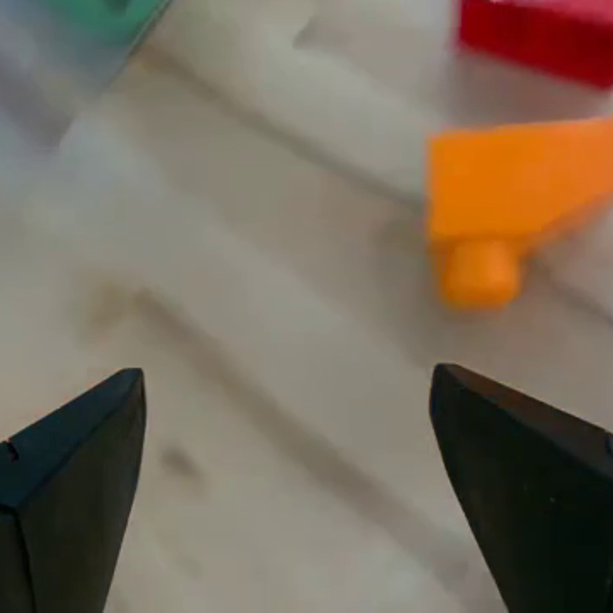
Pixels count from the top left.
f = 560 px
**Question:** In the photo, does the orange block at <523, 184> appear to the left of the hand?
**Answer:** nope

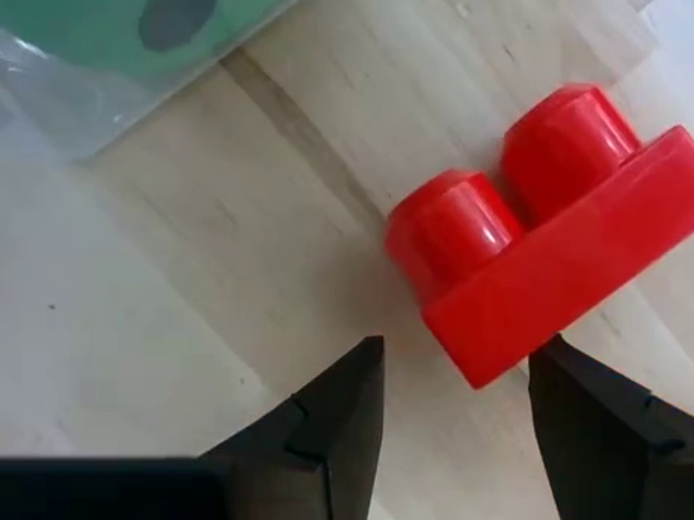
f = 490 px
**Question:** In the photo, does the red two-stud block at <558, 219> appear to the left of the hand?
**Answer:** nope

